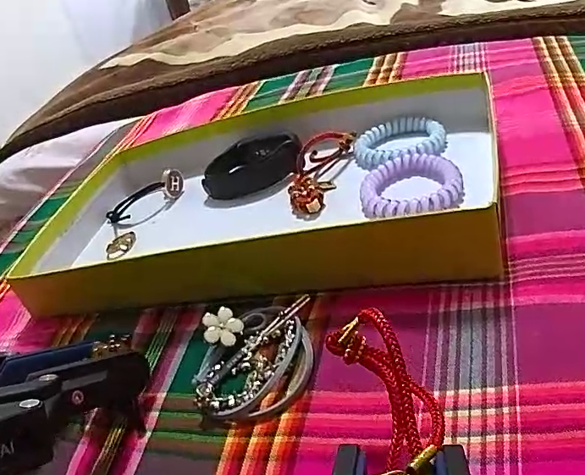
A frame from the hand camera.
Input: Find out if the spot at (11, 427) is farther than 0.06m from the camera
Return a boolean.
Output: True
